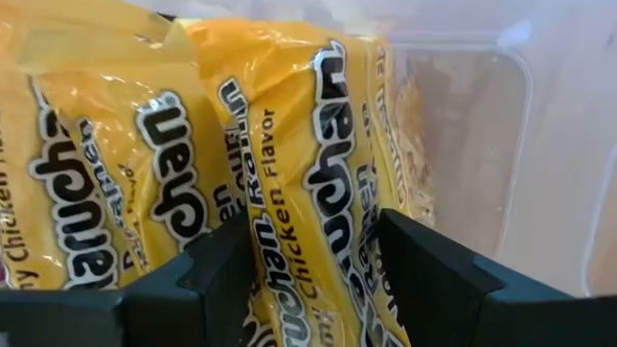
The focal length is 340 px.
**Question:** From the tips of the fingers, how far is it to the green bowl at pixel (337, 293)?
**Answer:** This image doesn't seem to have a green bowl in it.

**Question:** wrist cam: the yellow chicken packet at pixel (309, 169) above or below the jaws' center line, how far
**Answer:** Up by 0.027 m

